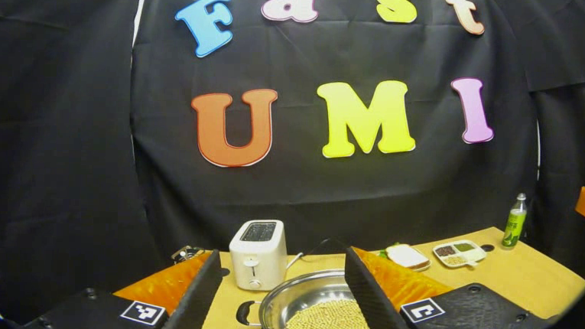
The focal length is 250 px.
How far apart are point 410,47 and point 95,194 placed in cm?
135.4

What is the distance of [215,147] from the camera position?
842 mm

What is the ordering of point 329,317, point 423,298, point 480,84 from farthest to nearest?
point 480,84 > point 329,317 > point 423,298

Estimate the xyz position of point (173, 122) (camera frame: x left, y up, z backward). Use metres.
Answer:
(0.449, 0.173, -0.836)

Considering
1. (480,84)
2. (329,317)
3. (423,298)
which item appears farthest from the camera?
(480,84)

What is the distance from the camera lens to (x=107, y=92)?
0.700 metres

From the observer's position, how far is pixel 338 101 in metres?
0.841

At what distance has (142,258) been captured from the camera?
0.778m

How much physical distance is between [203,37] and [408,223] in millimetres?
1155

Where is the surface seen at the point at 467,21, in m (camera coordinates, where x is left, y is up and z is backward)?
(-0.837, 0.734, -0.729)

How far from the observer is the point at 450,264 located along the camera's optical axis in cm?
53.5

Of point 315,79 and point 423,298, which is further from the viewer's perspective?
point 315,79

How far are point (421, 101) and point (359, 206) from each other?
1.672ft

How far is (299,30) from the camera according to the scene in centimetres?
82.0

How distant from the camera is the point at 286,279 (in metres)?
0.633

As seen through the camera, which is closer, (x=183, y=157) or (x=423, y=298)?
(x=423, y=298)

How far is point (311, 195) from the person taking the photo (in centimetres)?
84.5

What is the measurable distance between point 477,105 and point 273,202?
0.928 m

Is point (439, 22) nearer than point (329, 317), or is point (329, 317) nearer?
point (329, 317)

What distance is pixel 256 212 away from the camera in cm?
84.8

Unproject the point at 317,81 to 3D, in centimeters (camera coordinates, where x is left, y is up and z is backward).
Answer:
(-9.3, 34.0, -83.5)

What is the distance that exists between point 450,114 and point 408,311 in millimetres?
959

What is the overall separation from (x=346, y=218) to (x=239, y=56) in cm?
78.7
